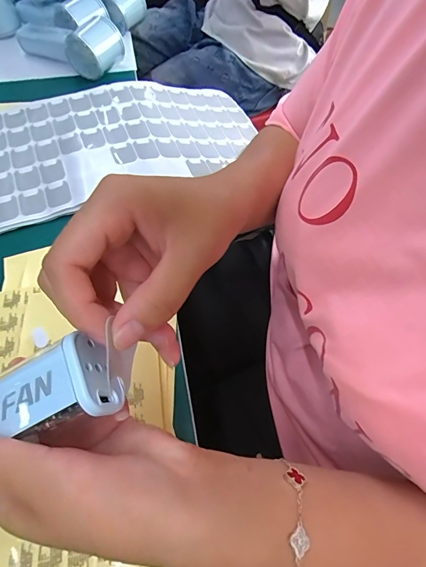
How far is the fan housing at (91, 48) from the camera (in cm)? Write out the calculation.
Edges: (71, 65), (119, 30)
True span ≈ 8.0 cm
Span in the image = √((119 − 71)² + (65 − 30)²) = 59 px
Focal length ≈ 360 px
Distance = focal length × true span / span in the image = 360 × 8.0 / 59 = 48.8 cm
